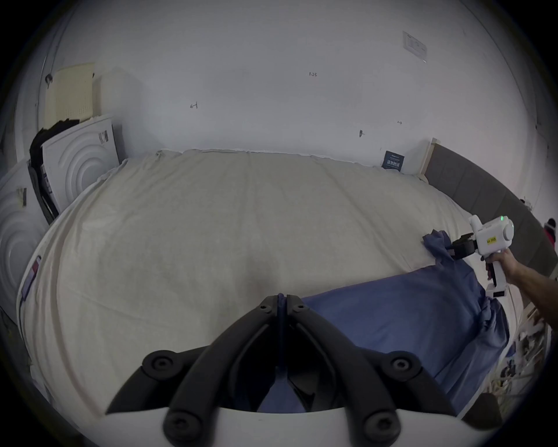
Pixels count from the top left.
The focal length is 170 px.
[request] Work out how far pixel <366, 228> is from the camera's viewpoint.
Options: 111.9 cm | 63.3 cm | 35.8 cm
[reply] 35.8 cm
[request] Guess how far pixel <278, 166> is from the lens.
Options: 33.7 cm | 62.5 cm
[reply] 62.5 cm
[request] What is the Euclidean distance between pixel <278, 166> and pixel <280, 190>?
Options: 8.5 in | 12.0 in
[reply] 8.5 in
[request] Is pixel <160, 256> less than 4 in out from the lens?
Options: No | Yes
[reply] No
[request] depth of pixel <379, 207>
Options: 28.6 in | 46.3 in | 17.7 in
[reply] 17.7 in
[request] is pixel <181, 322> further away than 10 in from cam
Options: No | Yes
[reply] No
